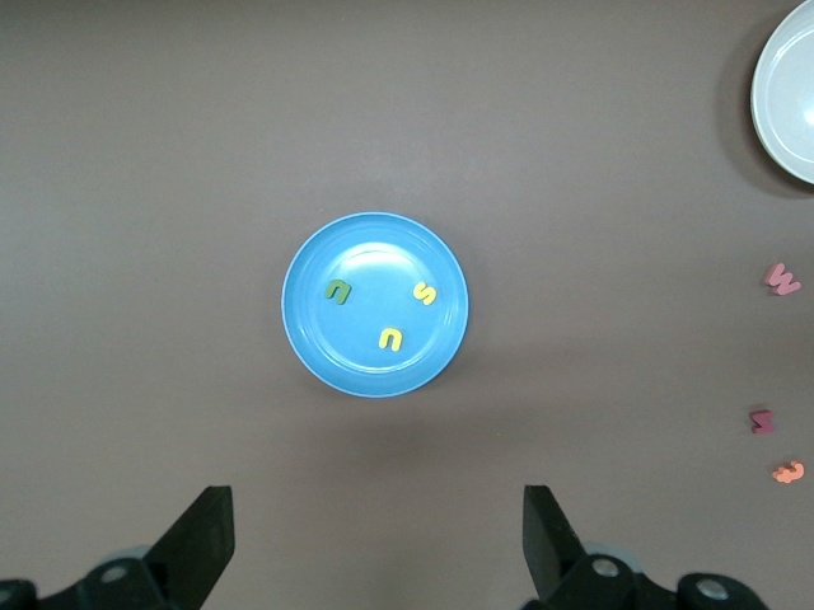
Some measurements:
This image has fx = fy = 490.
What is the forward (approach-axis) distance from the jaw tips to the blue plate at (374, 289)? The blue plate at (374, 289): 38.3 centimeters.
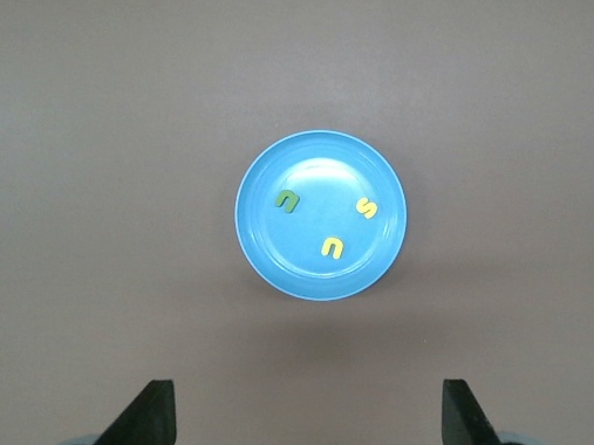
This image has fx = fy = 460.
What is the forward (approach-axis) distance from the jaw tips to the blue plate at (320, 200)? The blue plate at (320, 200): 38.6 centimeters.
